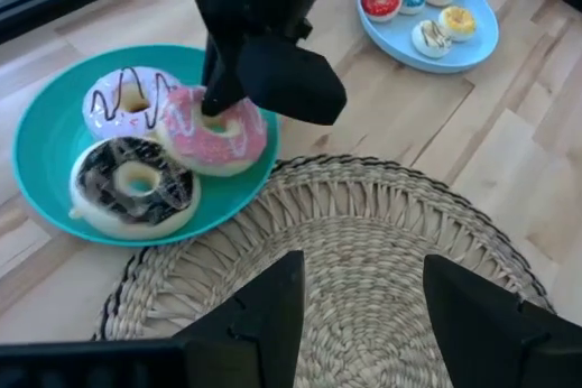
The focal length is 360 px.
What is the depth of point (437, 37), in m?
0.426
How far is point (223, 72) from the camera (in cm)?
25.4
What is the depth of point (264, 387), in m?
0.064
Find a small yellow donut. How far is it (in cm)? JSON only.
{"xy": [456, 18], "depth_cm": 43.9}
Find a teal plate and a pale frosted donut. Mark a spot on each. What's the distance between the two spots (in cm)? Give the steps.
Teal plate: pixel (55, 138), depth ≈ 29.9 cm
Pale frosted donut: pixel (216, 145), depth ≈ 28.4 cm
Gap across the image ≈ 14.0 cm
Depth gap = 29.9 - 28.4 = 1.5 cm
Distance = √(gap across the image² + depth gap²) = √(14.0² + 1.5²) = 14.1 cm
